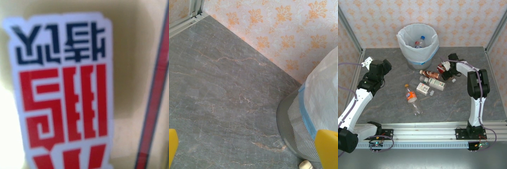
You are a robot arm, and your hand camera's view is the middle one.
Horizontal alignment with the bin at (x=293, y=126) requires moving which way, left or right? right
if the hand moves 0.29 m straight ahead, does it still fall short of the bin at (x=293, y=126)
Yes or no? No.
